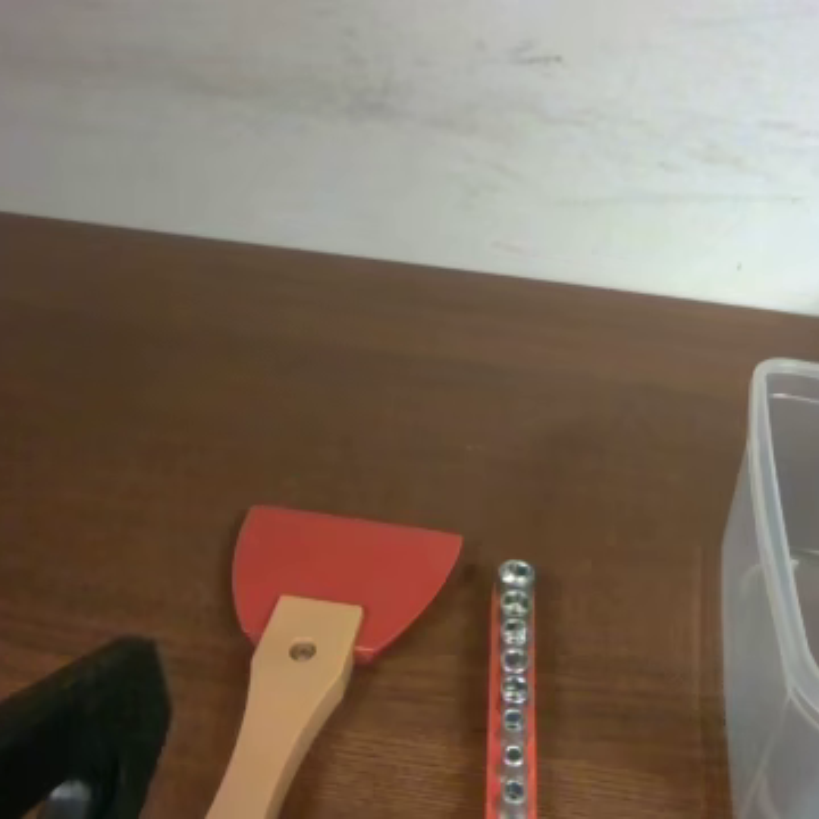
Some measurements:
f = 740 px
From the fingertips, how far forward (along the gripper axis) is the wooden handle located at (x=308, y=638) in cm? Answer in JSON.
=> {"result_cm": 14.0}
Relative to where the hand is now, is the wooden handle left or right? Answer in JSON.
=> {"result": "left"}
